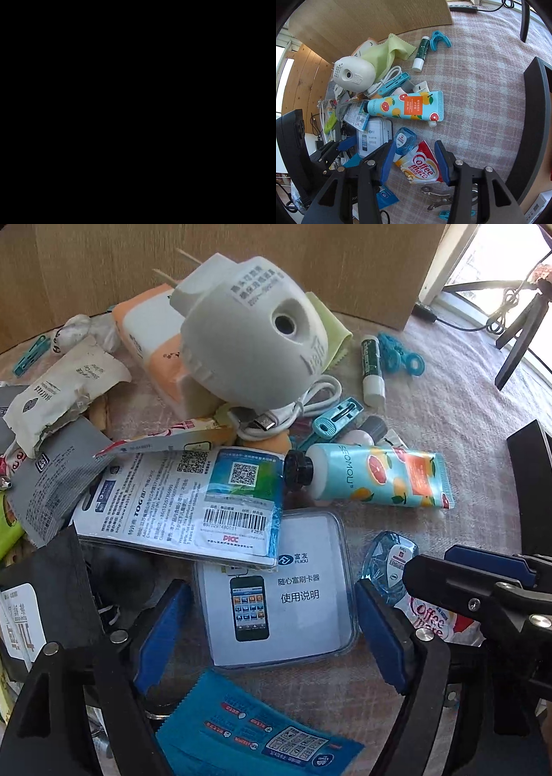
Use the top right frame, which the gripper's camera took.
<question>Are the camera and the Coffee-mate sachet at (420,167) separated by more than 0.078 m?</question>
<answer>yes</answer>
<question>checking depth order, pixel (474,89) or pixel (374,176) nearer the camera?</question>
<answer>pixel (374,176)</answer>
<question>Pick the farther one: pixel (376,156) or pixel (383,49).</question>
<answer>pixel (383,49)</answer>
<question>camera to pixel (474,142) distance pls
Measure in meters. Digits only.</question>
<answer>0.110</answer>
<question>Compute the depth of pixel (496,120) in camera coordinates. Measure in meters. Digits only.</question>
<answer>0.101</answer>
